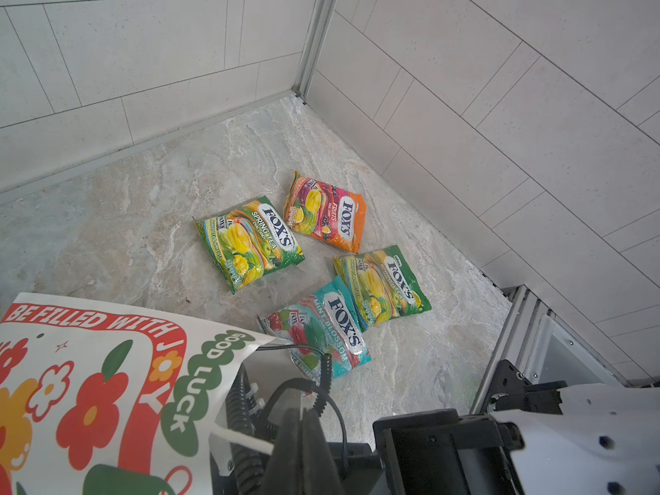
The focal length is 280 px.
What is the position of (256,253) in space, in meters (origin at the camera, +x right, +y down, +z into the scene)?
(-0.121, 0.010, 0.431)

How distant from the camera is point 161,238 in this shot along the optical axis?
1.361 ft

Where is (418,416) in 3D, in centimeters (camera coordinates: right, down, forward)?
(6.0, 11.2, 19.6)

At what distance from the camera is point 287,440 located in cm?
7.3

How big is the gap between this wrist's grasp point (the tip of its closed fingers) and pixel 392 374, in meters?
0.41

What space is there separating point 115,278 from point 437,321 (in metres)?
0.55

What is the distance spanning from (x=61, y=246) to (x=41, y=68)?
0.716 ft

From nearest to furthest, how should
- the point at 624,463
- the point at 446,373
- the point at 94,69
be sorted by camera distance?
1. the point at 624,463
2. the point at 94,69
3. the point at 446,373

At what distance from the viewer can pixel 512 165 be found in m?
0.61

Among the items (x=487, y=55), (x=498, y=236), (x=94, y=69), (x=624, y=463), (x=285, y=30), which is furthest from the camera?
(x=498, y=236)

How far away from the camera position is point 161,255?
1.317 feet

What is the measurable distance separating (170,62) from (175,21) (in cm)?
5.8

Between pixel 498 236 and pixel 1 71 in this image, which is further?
pixel 498 236

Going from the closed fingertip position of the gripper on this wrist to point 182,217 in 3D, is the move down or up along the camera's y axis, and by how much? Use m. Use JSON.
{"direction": "up", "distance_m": 0.103}

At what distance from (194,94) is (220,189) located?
0.20m

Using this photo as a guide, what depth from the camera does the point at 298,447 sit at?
7.1 centimetres

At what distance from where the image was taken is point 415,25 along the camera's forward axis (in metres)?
0.59

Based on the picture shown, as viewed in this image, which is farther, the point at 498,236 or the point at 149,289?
the point at 498,236

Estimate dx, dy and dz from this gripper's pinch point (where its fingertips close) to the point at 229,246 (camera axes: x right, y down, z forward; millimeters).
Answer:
(-148, -57, 328)

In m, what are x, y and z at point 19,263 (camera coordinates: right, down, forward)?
(-0.415, 0.019, 0.321)

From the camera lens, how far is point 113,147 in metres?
0.47

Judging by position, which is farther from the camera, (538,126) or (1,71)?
(538,126)

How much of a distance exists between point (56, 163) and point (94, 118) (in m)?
0.09

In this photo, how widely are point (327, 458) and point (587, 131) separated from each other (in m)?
0.67

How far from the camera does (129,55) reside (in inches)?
16.03

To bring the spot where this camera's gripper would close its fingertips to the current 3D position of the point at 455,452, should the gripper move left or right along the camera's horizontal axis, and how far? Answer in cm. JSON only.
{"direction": "right", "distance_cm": 8.6}

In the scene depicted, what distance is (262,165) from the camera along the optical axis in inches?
22.64
